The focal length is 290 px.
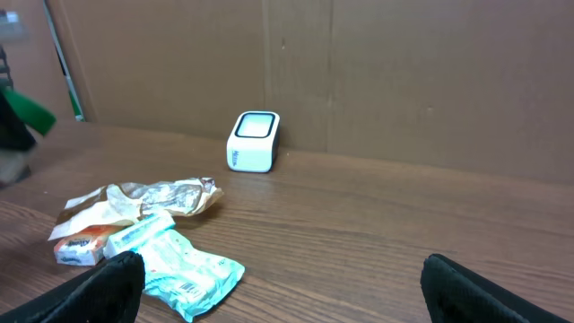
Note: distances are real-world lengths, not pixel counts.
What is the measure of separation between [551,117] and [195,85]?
71.4 cm

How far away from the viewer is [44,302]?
0.201 feet

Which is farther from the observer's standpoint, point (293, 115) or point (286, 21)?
point (293, 115)

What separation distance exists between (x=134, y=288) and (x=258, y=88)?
1.967 feet

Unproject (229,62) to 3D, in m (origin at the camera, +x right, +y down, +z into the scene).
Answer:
(-0.125, -0.221, 0.657)

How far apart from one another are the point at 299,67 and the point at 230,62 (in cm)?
16.6

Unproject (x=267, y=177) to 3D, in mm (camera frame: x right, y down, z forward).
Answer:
(-32, 32, 549)

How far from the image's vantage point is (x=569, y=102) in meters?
0.458

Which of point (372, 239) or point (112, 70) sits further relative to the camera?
point (112, 70)

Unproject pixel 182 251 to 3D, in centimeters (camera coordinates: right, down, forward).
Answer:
(-11.6, 10.4, 32.9)

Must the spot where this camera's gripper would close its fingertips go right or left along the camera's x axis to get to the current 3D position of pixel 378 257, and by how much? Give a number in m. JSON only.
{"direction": "right", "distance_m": 0.114}

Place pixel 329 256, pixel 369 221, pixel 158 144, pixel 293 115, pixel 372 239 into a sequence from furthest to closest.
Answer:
pixel 158 144 > pixel 293 115 > pixel 369 221 > pixel 372 239 > pixel 329 256

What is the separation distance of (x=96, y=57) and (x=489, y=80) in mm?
947

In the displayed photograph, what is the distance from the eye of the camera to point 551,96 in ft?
1.520

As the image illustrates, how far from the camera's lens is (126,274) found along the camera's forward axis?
0.085 metres

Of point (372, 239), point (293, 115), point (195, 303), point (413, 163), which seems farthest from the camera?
point (293, 115)

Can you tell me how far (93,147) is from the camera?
0.712 meters

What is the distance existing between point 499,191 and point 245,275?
44.2cm

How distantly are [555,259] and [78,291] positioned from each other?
0.473 meters

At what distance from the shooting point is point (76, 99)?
0.919m

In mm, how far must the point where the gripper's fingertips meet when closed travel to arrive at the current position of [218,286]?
232

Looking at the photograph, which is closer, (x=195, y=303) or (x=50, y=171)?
(x=195, y=303)

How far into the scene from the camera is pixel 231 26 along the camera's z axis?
62.1 cm

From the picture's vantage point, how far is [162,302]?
0.301m

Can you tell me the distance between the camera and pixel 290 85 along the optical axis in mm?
623

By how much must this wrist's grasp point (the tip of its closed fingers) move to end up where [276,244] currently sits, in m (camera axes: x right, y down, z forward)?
(-0.010, 0.075, 0.285)

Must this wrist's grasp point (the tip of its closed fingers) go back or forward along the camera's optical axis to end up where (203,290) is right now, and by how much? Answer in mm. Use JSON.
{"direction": "forward", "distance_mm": 189}
